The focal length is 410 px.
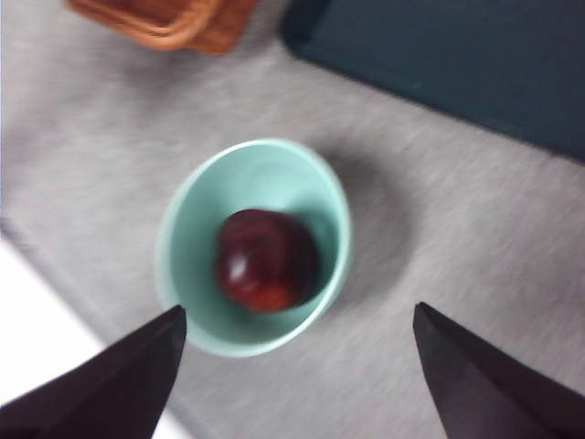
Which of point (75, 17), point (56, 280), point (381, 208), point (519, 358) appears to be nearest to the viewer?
point (519, 358)

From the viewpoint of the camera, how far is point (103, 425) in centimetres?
8.1

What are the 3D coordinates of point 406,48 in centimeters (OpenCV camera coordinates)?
(7.1, -11.2, 27.5)

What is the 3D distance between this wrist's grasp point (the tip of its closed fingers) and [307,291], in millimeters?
122

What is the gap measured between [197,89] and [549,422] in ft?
1.114

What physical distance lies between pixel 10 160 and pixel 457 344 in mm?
489

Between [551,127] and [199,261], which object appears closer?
[551,127]

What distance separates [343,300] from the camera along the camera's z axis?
0.257m

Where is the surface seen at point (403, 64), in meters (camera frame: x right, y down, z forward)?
(0.068, -0.102, 0.273)

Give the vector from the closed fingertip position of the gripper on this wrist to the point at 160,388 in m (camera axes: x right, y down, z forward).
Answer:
(-0.036, 0.013, -0.019)

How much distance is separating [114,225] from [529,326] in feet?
1.021

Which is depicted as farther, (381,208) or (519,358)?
(381,208)

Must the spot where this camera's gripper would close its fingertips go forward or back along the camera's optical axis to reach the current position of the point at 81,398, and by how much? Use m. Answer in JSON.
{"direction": "back", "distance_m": 0.048}

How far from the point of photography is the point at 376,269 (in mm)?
253

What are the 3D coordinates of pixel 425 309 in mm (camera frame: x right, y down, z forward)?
(35, 25, 115)

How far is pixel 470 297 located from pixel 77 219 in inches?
12.94

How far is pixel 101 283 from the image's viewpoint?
341 millimetres

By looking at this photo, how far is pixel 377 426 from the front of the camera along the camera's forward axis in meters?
0.232

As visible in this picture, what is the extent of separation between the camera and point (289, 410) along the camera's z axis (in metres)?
0.254

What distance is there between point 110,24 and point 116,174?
0.121 meters

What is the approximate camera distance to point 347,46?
29.4 cm

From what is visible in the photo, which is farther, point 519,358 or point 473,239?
point 473,239

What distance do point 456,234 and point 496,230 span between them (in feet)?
0.068

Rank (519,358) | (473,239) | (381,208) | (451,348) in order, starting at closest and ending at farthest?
(451,348) < (519,358) < (473,239) < (381,208)

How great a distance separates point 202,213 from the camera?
26.9cm

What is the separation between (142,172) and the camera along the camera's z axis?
352 mm

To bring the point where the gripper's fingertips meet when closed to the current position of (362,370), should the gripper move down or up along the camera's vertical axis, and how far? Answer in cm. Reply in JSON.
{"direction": "down", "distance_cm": 6.0}
